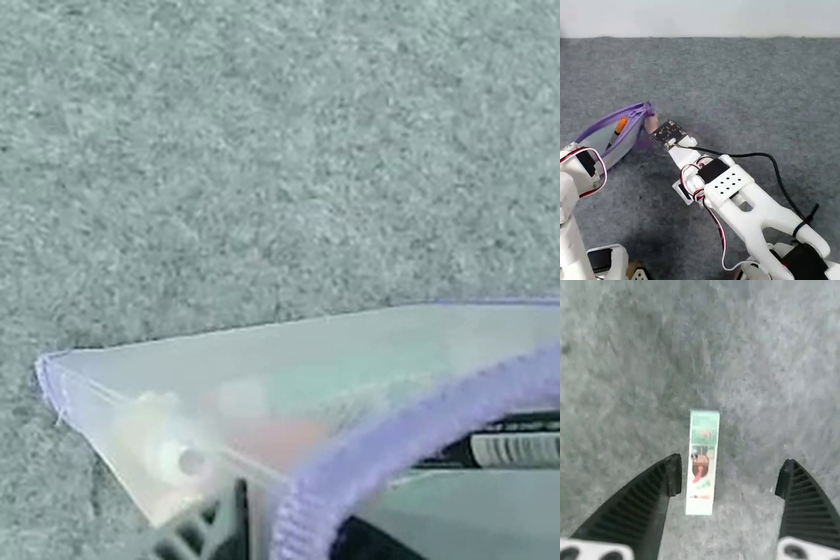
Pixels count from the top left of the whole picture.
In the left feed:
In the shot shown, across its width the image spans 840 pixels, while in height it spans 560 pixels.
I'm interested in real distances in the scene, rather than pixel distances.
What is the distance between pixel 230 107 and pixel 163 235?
5.4cm

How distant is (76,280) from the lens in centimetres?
30.9

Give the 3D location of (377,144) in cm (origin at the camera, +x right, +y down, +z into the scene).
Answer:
(3.6, -4.9, 35.0)

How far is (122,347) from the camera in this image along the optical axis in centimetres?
30.4

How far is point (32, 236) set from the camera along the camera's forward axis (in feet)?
1.019

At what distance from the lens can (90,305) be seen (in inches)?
12.12

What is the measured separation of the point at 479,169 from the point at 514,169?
0.049 ft

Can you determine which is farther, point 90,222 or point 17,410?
point 90,222

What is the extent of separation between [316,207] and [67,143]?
8.7 cm

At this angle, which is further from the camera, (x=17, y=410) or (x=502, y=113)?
(x=502, y=113)

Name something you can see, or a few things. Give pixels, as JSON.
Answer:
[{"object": "translucent pouch", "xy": [352, 377]}]

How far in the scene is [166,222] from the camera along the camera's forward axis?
1.057 feet

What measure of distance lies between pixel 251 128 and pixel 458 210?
8.1 centimetres

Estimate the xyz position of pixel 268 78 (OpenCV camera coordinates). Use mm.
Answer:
(-4, -72, 348)

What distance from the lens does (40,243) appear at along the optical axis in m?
0.311

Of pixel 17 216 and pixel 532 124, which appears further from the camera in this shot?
pixel 532 124

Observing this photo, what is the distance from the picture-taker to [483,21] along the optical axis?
37.7 cm

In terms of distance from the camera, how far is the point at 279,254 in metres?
0.328
